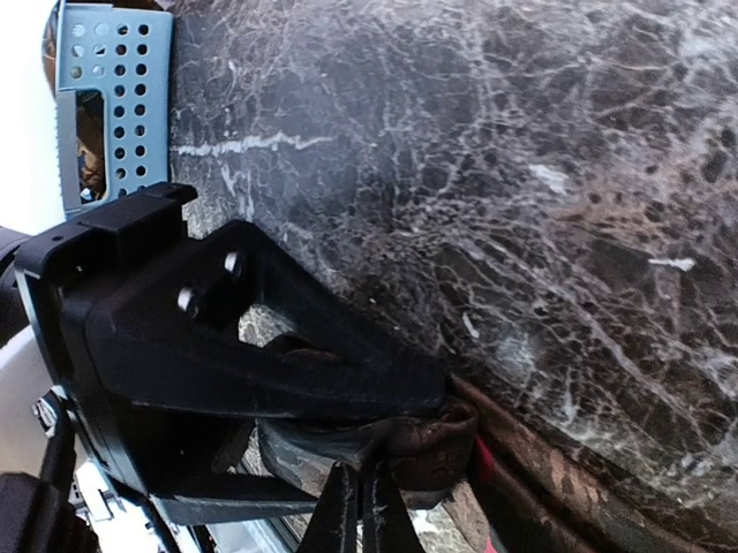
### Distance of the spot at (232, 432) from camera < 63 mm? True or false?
False

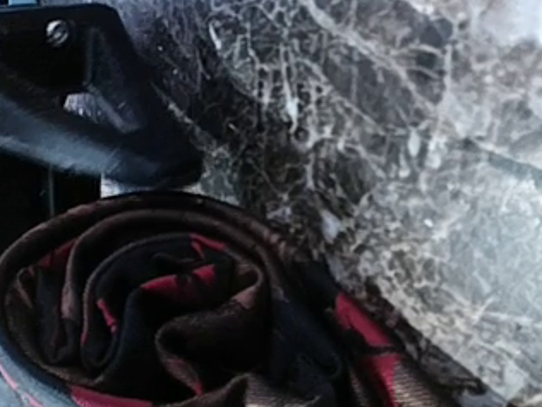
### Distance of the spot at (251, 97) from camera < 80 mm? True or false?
False

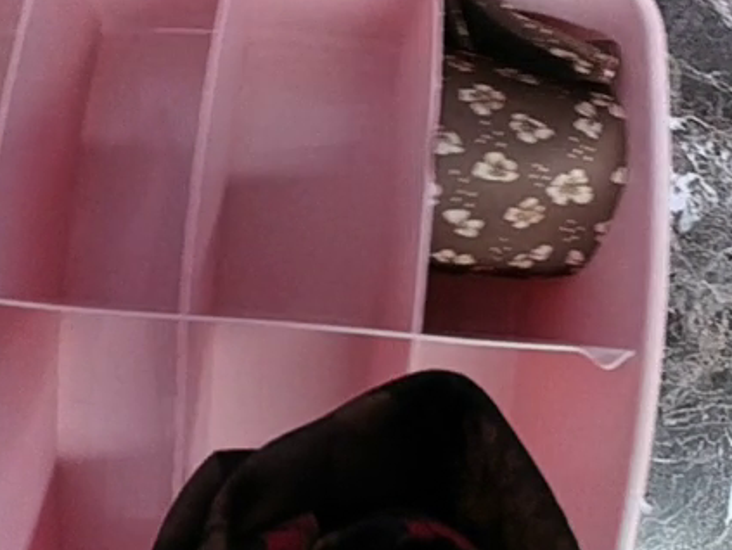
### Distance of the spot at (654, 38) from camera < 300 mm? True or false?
True

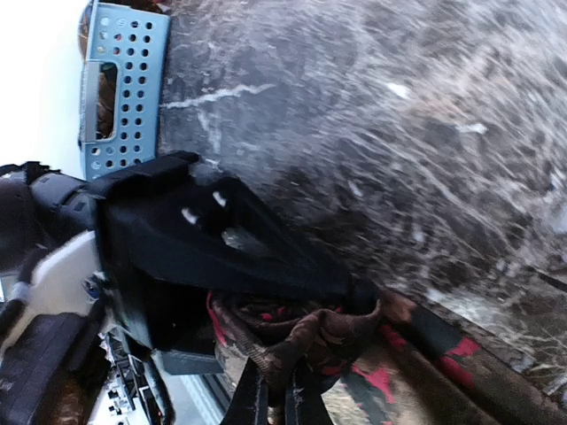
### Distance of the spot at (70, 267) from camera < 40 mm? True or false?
False

